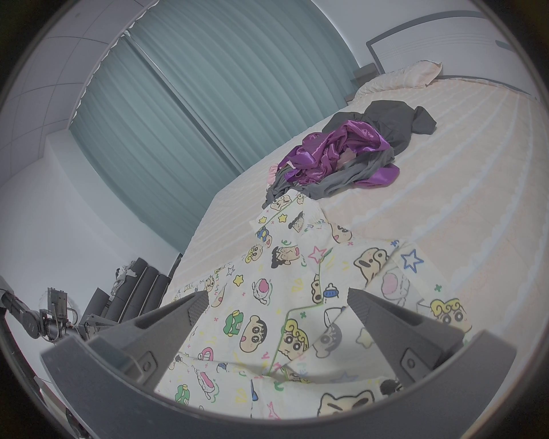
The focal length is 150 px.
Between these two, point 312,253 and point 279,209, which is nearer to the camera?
point 312,253

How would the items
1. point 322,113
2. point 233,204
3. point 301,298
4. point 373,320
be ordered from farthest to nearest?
point 322,113
point 233,204
point 301,298
point 373,320

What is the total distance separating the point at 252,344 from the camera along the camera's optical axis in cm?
16.5

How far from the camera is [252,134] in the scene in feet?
4.422

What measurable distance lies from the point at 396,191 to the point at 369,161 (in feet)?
0.251

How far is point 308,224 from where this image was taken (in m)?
0.237

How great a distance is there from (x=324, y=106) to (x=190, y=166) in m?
1.586

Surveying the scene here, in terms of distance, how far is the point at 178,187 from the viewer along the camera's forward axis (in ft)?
5.159

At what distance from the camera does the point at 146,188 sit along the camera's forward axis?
149.4cm

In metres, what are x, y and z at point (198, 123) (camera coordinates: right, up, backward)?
(-0.762, 0.968, -1.225)

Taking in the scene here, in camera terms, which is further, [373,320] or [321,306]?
[321,306]

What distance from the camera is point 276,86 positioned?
1.112 meters

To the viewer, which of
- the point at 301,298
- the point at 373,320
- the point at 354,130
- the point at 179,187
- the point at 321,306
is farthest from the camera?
the point at 179,187

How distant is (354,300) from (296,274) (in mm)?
148

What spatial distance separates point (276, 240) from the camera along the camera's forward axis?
0.938 ft

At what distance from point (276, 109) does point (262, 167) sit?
2.710 ft

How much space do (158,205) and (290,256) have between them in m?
2.110

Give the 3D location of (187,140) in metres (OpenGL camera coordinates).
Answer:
(-0.919, 0.831, -1.306)

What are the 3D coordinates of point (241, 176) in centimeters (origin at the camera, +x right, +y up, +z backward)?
(-27.0, 34.9, -116.3)

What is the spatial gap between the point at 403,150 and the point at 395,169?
10.3 cm

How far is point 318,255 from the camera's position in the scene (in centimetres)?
20.0

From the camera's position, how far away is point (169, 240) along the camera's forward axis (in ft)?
6.416

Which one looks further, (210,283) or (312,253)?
(210,283)
